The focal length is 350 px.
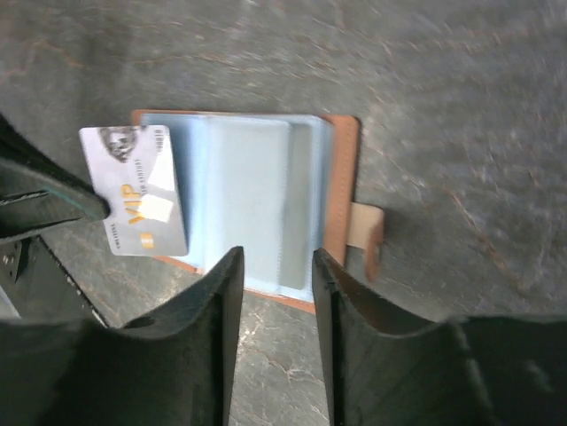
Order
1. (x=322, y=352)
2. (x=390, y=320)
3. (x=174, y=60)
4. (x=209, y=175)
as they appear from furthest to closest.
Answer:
1. (x=174, y=60)
2. (x=209, y=175)
3. (x=322, y=352)
4. (x=390, y=320)

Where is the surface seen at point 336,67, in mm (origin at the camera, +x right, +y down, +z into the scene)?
(26, -71, 167)

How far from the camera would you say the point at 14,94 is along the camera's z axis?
0.345m

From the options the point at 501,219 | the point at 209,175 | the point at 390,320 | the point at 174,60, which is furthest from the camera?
the point at 174,60

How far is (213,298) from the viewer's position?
0.091 meters

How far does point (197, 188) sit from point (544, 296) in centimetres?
17.7

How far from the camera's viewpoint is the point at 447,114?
145 mm

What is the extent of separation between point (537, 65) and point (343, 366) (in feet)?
0.424

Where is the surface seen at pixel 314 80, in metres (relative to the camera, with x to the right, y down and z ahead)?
(0.017, -0.067, 0.174)

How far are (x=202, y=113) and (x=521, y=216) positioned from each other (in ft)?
0.561

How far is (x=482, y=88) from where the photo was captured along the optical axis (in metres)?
0.137

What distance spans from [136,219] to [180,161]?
5.0cm

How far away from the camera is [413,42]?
14.8 centimetres

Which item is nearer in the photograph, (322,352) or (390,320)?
(390,320)

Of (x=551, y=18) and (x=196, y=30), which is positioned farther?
(x=196, y=30)

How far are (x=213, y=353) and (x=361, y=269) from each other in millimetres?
108

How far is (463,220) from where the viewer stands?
0.482 ft

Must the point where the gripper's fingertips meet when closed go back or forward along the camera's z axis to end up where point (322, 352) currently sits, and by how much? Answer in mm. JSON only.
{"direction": "back", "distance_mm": 31}

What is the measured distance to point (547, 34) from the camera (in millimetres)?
124

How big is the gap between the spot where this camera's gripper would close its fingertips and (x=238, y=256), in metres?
0.021

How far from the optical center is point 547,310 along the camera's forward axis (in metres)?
0.136

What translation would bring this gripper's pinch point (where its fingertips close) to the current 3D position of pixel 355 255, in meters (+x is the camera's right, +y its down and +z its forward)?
(0.039, 0.003, 0.026)

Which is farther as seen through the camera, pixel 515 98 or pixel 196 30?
pixel 196 30

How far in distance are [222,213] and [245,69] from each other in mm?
82

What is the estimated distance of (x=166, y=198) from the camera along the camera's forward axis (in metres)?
0.212

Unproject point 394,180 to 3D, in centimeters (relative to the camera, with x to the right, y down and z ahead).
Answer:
(5.2, -1.6, 16.0)

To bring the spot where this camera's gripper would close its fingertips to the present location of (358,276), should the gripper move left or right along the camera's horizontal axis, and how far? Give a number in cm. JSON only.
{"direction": "right", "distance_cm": 4.1}
